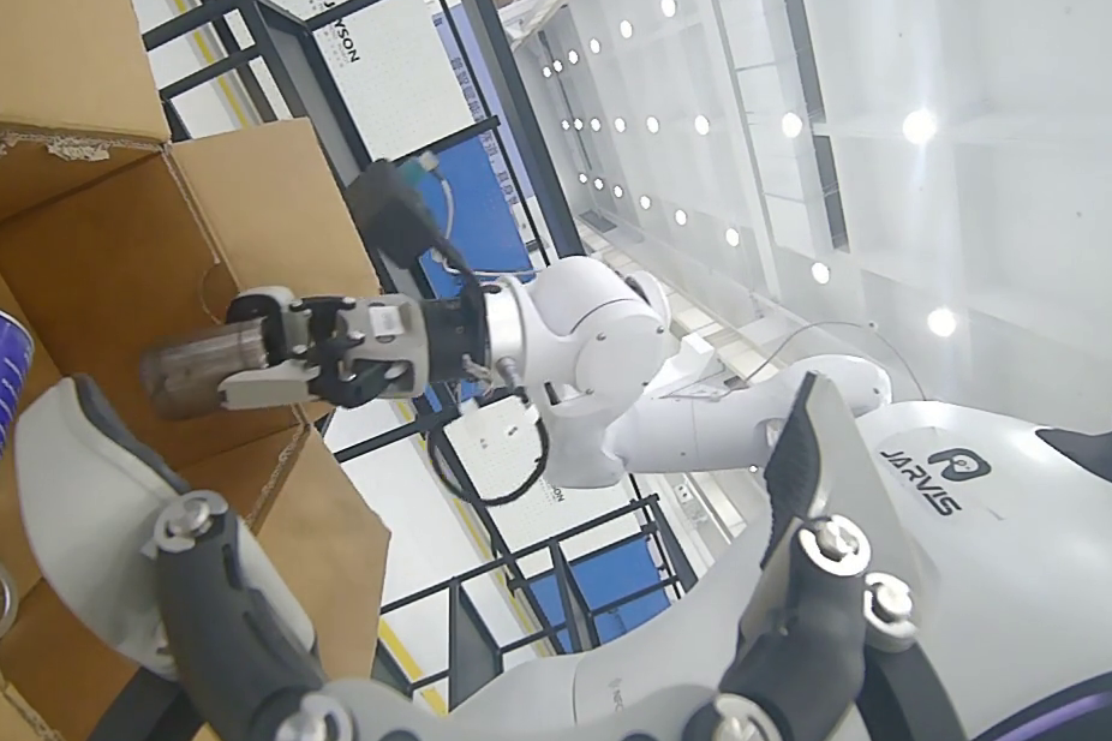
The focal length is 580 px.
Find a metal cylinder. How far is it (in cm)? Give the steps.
Location: (180, 377)
Opposite edges: (146, 392), (265, 350)
Size in pixels = sqrt((265 - 146)^2 + (392 - 350)^2) = 126 px
True size ≈ 6.9 cm
Depth = focal length * true size / size in pixels = 580 * 6.9 / 126 = 31.8 cm
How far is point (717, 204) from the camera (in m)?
6.249
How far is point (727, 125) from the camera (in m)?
5.551
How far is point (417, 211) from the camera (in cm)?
29.1
